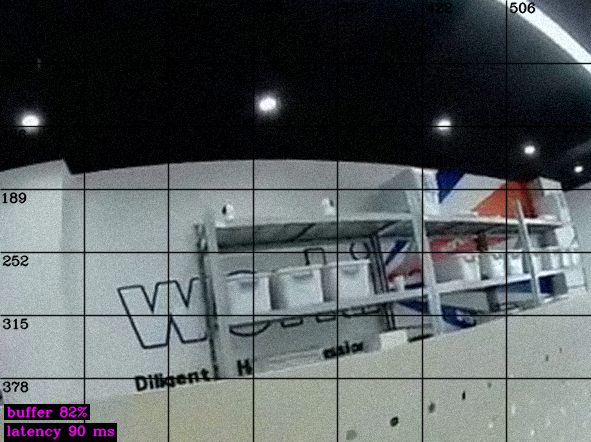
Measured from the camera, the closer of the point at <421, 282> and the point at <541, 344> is the point at <541, 344>.
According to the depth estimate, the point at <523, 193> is 438 cm from the camera.
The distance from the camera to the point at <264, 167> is 306 cm.
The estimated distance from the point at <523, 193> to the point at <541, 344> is 514 cm.
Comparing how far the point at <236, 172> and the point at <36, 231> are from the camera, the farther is the point at <236, 172>.
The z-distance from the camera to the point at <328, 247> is 297 cm.
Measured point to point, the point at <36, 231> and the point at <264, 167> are 185 cm apart.
